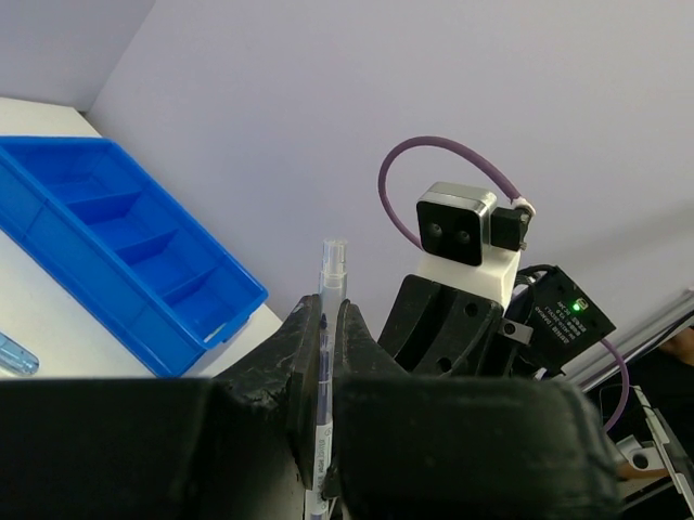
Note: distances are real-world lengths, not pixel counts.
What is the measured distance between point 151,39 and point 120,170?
0.30 metres

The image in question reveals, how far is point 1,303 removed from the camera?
435 millimetres

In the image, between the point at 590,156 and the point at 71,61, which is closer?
the point at 590,156

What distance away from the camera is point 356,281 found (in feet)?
2.61

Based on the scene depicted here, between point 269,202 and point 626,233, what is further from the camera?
point 269,202

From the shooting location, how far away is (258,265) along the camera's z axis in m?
0.83

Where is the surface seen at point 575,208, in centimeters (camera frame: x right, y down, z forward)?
(36.9, -9.0, 68.4)

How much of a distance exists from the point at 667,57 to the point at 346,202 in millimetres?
526

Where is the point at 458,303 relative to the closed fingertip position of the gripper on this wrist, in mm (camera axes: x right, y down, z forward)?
(66, 5, 79)

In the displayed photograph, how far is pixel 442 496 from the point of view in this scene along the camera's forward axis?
0.094 feet

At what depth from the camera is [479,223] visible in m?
0.23

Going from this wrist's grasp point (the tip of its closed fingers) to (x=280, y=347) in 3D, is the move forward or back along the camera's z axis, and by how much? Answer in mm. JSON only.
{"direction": "back", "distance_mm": 50}

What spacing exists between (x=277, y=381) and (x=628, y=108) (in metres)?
0.75

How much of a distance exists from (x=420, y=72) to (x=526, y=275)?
1.653ft

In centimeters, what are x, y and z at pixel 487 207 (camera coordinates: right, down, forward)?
(7.8, -3.1, 23.6)

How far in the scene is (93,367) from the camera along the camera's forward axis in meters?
0.46

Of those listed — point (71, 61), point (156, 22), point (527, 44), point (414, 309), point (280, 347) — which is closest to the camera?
point (280, 347)

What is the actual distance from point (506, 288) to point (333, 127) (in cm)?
56.8

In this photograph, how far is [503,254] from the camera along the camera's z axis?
0.25 metres

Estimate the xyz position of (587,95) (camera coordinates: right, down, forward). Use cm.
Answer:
(36.7, -25.7, 64.5)

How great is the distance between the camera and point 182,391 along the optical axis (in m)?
0.03

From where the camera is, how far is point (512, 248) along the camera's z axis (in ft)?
0.80

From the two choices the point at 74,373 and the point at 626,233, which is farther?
the point at 626,233

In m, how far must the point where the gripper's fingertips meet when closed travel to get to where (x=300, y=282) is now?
0.68

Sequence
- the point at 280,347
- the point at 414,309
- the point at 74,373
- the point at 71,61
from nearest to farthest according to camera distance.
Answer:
the point at 280,347, the point at 414,309, the point at 74,373, the point at 71,61

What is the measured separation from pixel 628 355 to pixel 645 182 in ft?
0.91

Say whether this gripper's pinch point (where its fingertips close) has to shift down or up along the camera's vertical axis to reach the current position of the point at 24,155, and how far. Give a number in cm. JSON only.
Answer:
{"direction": "up", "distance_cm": 15.0}
